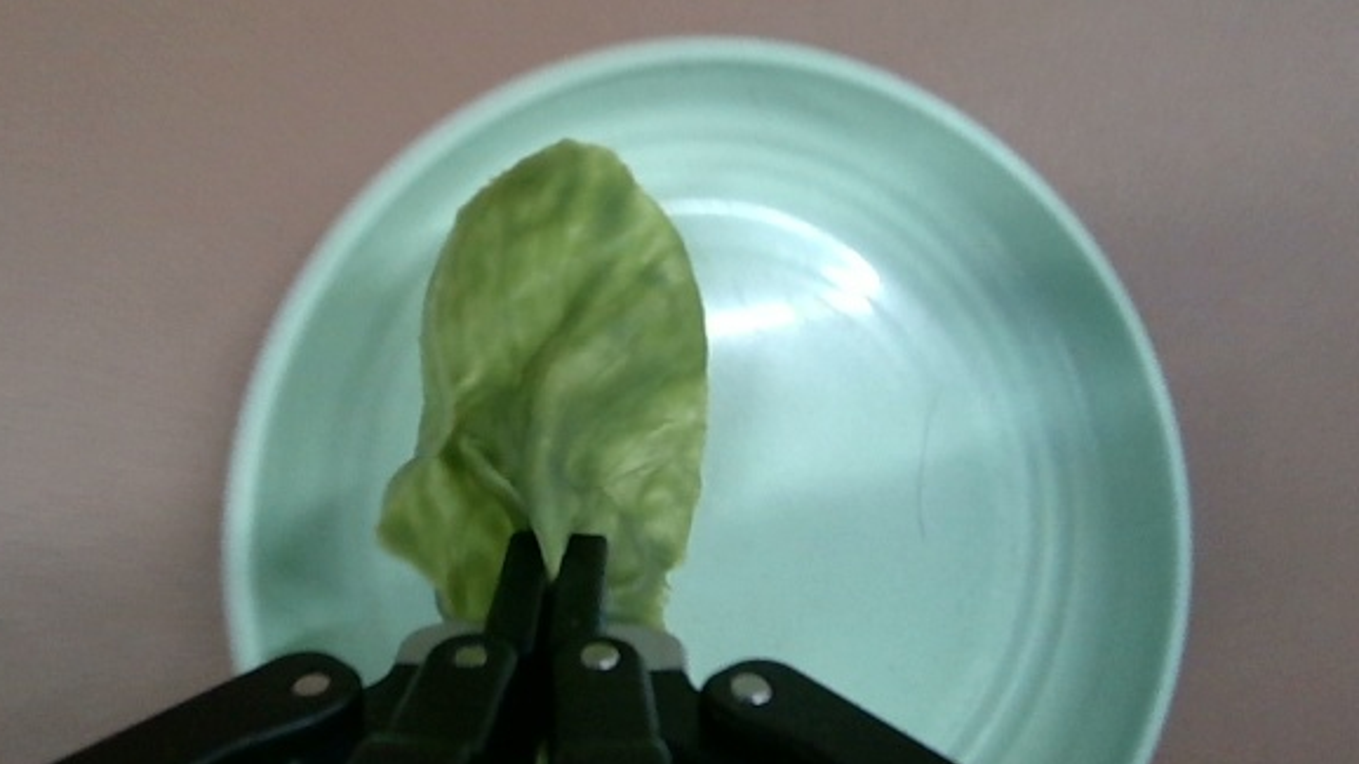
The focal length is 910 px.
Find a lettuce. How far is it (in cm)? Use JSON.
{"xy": [563, 424], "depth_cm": 16.8}
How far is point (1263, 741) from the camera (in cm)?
21.5
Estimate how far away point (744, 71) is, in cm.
20.0
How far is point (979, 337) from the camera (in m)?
0.210
